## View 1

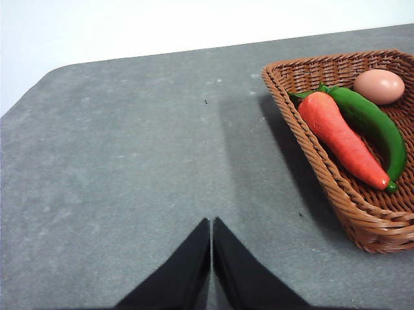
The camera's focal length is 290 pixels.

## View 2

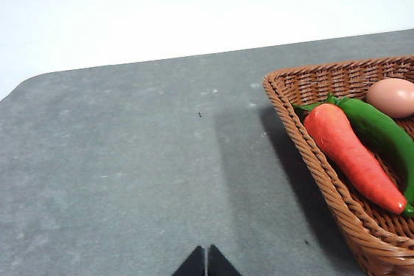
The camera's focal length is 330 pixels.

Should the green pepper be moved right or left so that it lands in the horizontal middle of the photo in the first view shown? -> left
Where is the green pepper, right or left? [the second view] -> right
